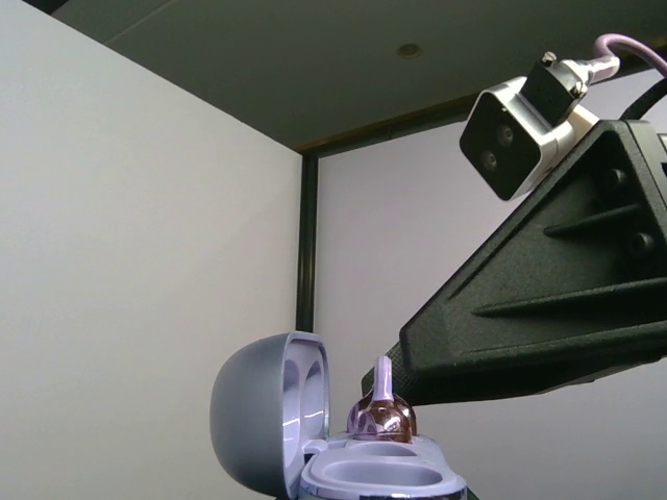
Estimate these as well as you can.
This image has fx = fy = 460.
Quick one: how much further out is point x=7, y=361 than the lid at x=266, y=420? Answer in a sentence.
Depth-wise, point x=7, y=361 exceeds the lid at x=266, y=420 by 20.0 inches.
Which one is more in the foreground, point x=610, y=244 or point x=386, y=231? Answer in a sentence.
Of point x=386, y=231 and point x=610, y=244, the one nearer the lens is point x=610, y=244.
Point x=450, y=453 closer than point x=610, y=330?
No.
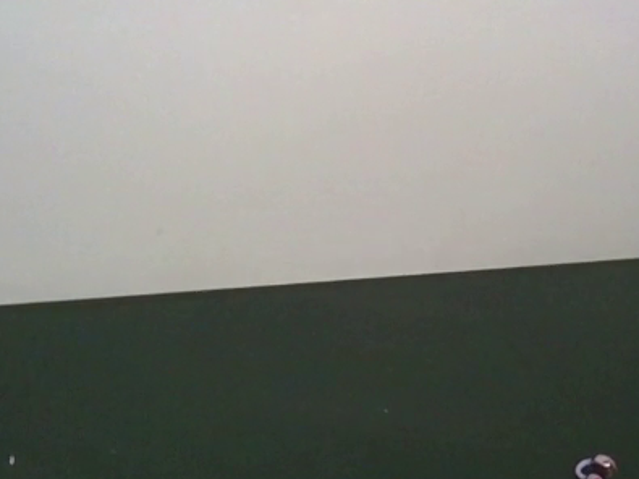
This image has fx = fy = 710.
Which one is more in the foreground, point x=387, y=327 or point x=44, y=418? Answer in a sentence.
Of point x=44, y=418 and point x=387, y=327, the one nearer the lens is point x=44, y=418.
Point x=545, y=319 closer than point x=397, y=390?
No.
